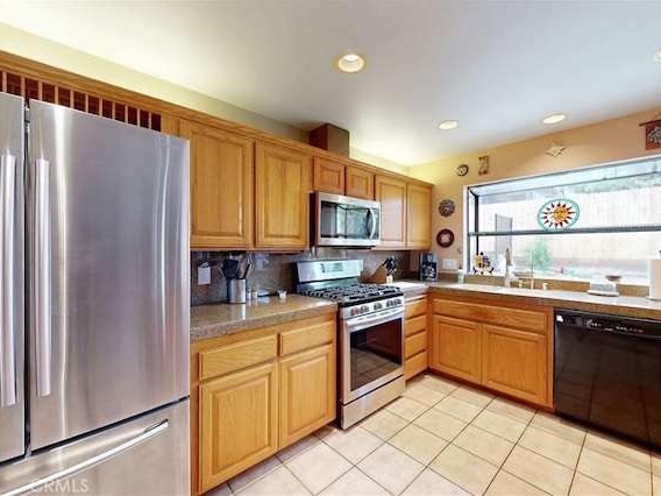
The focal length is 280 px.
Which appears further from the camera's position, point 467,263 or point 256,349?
point 467,263

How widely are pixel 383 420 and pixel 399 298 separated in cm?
96

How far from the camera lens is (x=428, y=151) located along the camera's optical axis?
10.8 feet

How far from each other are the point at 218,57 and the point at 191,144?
54 cm

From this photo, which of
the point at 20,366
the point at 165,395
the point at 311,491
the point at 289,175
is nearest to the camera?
the point at 20,366

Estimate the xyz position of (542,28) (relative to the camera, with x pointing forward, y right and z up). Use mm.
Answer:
(1406, 1084, 1118)

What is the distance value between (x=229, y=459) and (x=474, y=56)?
2.66m

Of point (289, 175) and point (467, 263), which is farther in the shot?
point (467, 263)

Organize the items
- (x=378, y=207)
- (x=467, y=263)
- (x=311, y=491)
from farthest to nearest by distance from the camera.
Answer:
1. (x=467, y=263)
2. (x=378, y=207)
3. (x=311, y=491)

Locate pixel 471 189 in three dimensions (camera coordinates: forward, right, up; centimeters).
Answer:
(335, 171, 71)

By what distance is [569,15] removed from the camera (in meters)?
1.32

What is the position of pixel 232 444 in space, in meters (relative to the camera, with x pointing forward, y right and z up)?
(1.56, -0.53, -1.07)

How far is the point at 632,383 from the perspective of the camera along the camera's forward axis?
183 centimetres

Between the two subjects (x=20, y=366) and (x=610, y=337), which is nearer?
(x=20, y=366)

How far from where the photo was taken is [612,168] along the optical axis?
2480 mm

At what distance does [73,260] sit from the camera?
101cm

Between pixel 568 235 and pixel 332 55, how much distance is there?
2803 mm

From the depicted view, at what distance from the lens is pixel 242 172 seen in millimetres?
1957

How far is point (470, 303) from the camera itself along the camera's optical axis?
2610 mm

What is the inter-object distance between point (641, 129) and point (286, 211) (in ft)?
9.73

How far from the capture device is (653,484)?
151cm

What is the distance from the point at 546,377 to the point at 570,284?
93cm

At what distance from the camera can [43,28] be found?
4.91ft
